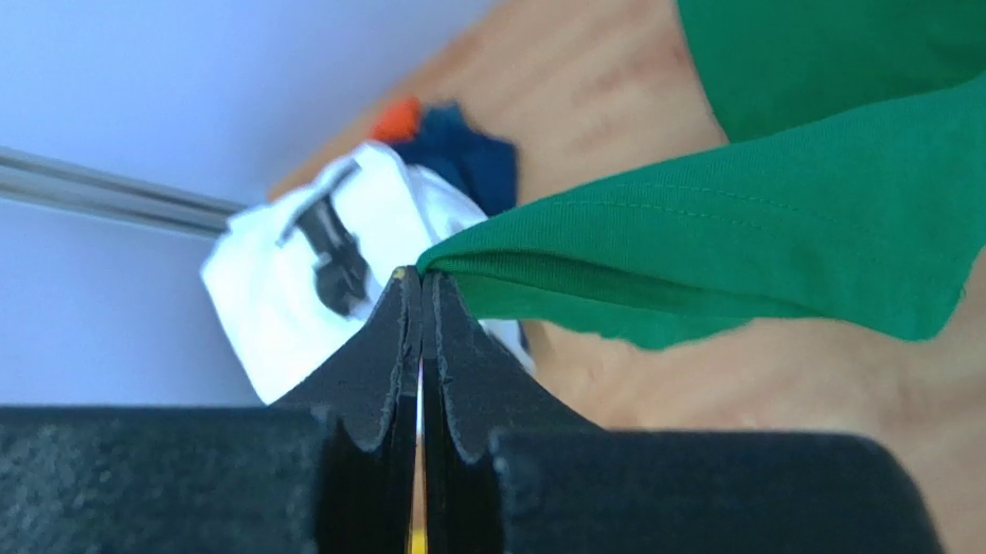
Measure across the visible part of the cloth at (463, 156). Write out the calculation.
Real size ≈ 10.3 cm
Edges: (420, 125), (516, 195)
Size in the image = sqrt((516 - 420)^2 + (195 - 125)^2) = 119 px
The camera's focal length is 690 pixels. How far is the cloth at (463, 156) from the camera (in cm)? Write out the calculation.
Depth = focal length * real size / size in the image = 690 * 10.3 / 119 = 59.7 cm
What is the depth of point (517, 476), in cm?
3.2
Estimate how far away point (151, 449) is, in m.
0.032
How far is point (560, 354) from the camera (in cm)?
53.2
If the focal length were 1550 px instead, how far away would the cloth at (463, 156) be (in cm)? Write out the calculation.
Depth = focal length * real size / size in the image = 1550 * 10.3 / 119 = 134.2 cm
